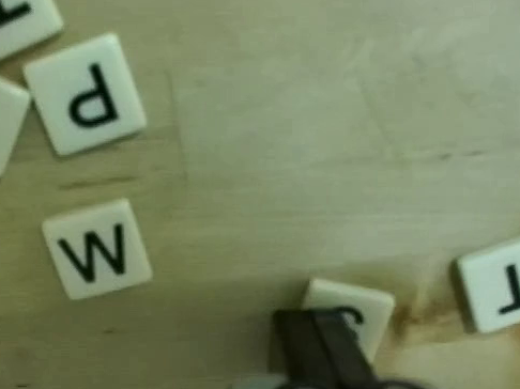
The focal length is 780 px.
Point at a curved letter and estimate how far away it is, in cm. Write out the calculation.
Location: (375, 308)
Edges: (304, 294), (387, 330)
Apparent span = sqrt((387 - 304)^2 + (330 - 294)^2) = 90 px
Real span: about 2.1 cm
Depth = focal length * real span / apparent span = 780 * 2.1 / 90 = 18.2 cm
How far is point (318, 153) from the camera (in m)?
0.157
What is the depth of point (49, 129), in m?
0.150
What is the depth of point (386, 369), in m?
0.181
